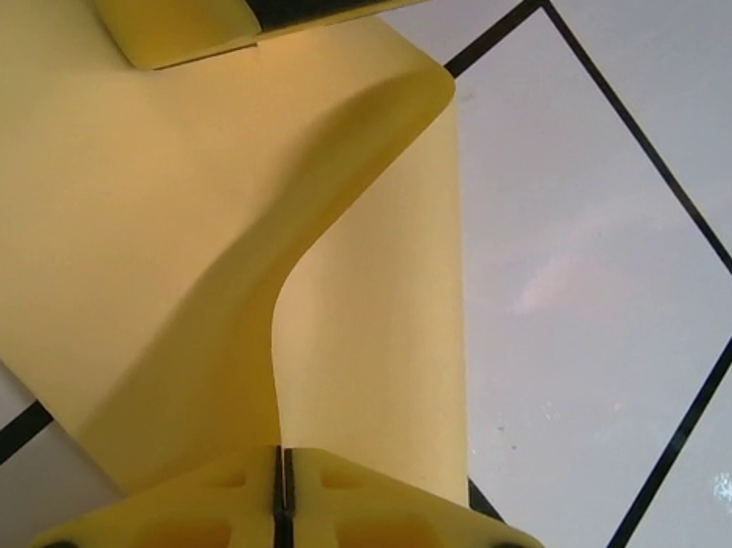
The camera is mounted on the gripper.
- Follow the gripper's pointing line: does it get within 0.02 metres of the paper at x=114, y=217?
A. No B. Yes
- A
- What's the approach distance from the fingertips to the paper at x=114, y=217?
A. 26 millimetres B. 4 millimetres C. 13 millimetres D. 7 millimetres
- A
